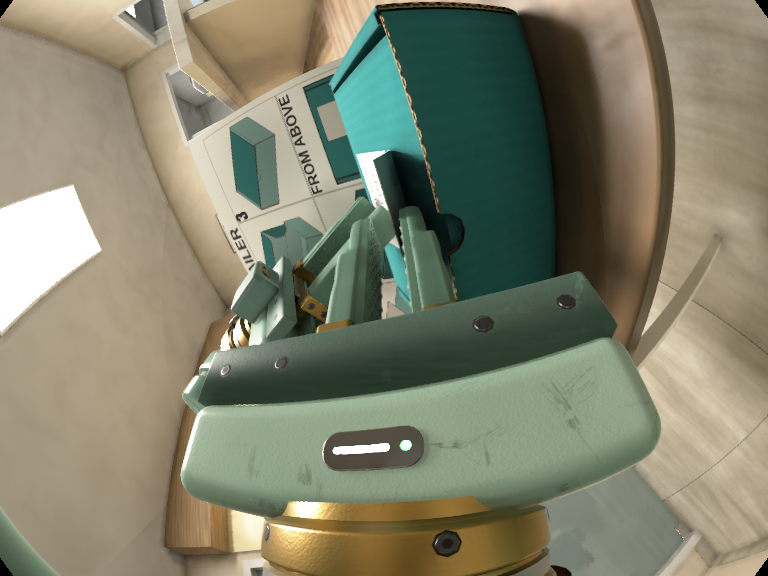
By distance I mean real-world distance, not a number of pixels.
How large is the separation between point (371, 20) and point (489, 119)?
0.070 m

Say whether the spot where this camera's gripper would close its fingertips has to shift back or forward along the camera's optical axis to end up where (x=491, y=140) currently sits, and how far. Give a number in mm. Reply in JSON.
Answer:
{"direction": "back", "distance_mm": 35}

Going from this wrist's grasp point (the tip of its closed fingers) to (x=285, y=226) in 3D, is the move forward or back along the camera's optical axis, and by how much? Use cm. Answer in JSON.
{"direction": "forward", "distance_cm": 20.2}

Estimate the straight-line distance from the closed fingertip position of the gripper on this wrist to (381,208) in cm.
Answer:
3.1

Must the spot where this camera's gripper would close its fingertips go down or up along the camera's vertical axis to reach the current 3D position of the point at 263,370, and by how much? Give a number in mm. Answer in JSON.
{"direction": "down", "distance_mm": 54}

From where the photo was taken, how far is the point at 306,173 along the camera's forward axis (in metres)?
0.304

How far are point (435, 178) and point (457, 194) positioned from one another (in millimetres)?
14

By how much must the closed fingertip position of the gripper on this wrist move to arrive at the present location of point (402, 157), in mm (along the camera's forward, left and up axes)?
(-10, -7, 38)

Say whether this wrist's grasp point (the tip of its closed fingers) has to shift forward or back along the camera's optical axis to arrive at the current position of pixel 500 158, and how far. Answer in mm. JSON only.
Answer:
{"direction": "back", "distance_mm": 30}

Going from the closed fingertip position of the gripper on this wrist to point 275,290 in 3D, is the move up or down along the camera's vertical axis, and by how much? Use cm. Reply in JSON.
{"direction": "down", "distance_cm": 3.3}

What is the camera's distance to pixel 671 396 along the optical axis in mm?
630

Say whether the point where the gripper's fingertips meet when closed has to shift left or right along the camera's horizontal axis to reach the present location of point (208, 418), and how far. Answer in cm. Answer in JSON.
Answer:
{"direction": "left", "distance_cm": 4.9}

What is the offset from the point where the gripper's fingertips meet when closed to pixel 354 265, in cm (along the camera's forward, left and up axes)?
(-3.6, 1.5, -2.3)

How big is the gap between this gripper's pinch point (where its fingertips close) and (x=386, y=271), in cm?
21.3

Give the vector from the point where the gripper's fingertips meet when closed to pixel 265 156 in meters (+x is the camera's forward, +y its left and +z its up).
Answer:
(0.149, 0.147, 0.128)

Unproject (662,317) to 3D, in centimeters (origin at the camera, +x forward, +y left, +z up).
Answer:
(30.3, -45.9, -4.9)

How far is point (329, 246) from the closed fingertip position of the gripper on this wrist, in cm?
8.9

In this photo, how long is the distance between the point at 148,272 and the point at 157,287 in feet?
0.593

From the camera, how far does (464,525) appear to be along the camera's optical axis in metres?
0.028

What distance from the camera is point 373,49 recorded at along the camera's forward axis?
10.4cm
